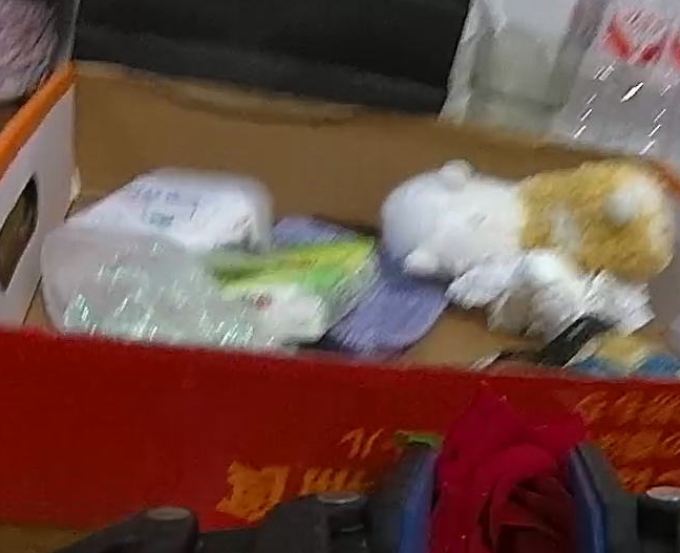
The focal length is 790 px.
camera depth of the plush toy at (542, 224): 35.3 cm
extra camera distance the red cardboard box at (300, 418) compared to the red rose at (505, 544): 6.4 cm
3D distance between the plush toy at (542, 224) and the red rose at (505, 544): 24.2 cm
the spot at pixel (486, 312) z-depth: 36.8 cm
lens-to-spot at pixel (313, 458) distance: 20.3 cm
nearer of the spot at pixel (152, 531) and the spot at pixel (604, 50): the spot at pixel (152, 531)
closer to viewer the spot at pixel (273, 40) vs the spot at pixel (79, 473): the spot at pixel (79, 473)
